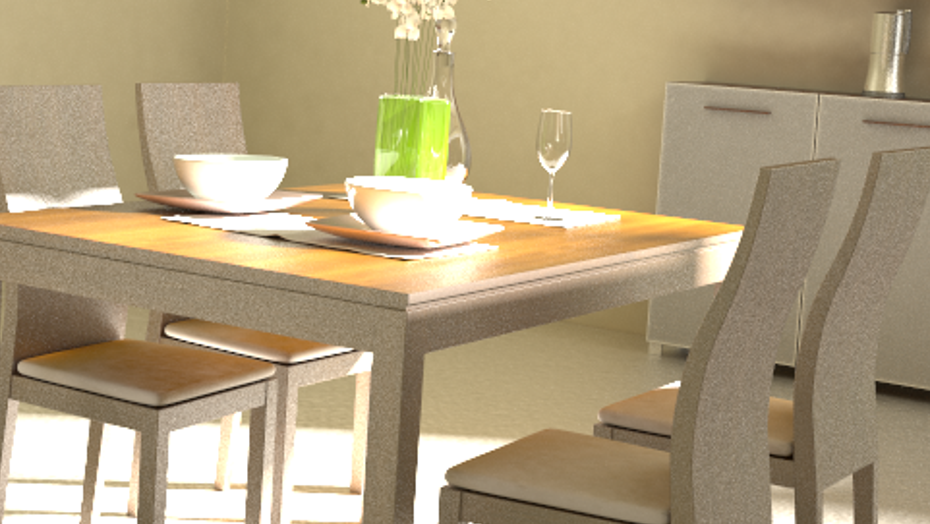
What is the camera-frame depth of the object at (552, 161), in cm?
364.3
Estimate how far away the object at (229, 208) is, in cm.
349.0
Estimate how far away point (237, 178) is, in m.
3.434
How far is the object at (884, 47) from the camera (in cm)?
598.1
